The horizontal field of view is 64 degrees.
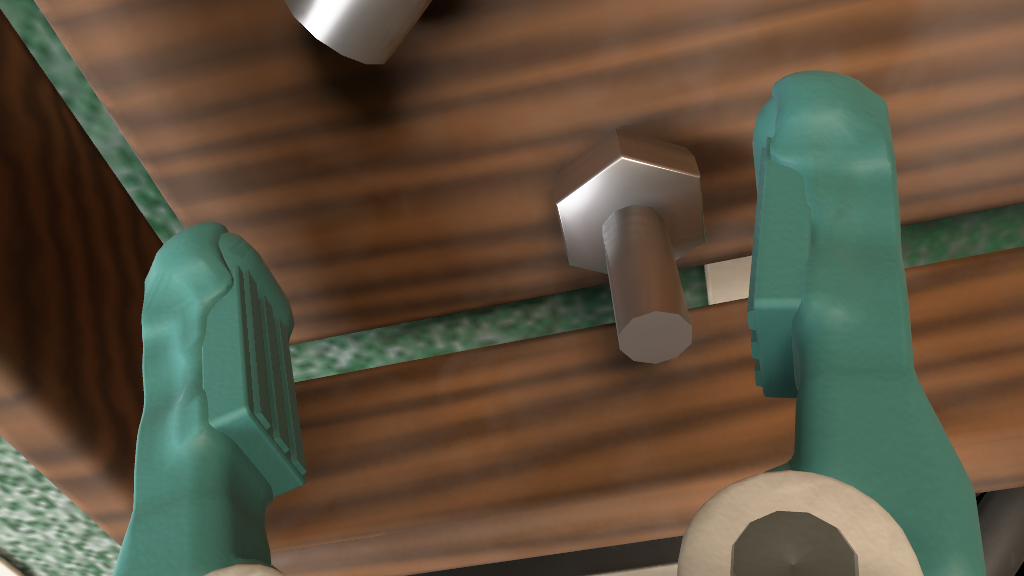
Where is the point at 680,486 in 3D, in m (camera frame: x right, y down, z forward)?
(0.049, 0.058, 0.237)

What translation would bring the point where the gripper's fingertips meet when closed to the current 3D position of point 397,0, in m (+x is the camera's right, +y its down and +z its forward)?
(-0.028, -0.063, 0.090)

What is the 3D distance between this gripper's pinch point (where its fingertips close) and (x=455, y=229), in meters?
0.18

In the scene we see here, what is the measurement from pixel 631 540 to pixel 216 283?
174 mm

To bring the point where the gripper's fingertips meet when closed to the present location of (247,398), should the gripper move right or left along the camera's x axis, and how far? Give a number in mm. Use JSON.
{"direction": "left", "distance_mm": 30}

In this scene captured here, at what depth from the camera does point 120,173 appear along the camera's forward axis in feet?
0.97

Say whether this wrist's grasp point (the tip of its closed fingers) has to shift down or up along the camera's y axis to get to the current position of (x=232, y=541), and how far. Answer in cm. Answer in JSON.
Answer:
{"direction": "down", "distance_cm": 3.8}

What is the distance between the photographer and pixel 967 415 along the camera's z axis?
0.23 metres

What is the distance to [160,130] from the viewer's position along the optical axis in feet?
0.90

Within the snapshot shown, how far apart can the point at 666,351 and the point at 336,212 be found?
13.2 centimetres

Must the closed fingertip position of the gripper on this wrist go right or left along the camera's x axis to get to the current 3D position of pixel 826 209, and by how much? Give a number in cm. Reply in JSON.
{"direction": "right", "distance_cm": 3.7}

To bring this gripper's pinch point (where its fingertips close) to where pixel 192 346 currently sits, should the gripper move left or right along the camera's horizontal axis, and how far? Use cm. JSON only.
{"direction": "left", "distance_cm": 4.0}

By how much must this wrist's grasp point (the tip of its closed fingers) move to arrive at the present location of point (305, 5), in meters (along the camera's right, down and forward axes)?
(-0.053, -0.062, 0.092)

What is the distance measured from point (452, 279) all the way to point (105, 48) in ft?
0.47

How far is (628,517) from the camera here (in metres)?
0.24

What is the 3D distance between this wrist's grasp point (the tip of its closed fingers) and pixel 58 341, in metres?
0.14

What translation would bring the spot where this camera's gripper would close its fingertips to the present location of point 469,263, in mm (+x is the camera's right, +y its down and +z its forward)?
(-15, 2, 194)

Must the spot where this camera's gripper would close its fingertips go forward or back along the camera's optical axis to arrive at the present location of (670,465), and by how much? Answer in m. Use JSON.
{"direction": "forward", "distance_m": 0.119}

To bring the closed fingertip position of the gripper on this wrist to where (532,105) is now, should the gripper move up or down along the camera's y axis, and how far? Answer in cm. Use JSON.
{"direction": "up", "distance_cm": 4.9}

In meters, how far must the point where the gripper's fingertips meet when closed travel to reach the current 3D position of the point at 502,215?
0.18
